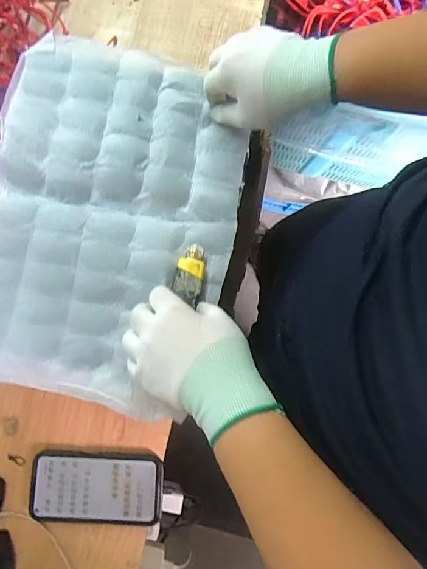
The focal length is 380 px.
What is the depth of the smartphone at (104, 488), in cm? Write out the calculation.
Edge pixels: (30, 484), (162, 491)
Physical size across the view ≈ 16.7 cm
Apparent size = sqrt((162 - 30)^2 + (491 - 484)^2) = 132 px
Depth = focal length * physical size / apparent size = 380 * 16.7 / 132 = 48.1 cm
